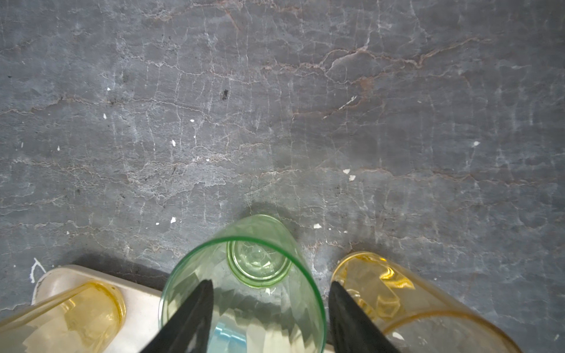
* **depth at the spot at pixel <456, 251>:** 7 in
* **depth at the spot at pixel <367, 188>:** 7 in
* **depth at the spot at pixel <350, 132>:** 7 in
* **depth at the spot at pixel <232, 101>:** 7 in
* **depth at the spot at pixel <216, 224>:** 7 in
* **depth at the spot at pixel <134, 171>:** 8 in
